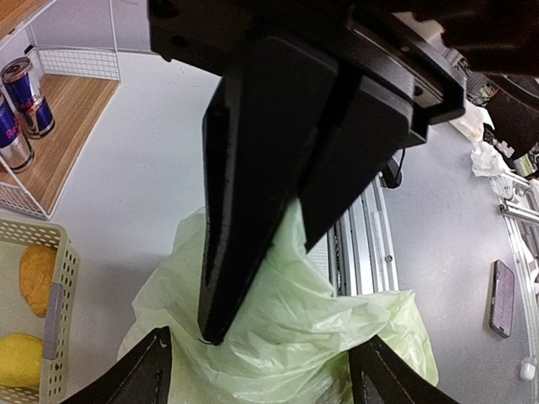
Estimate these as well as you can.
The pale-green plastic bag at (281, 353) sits 25 mm from the gripper's fingertips.
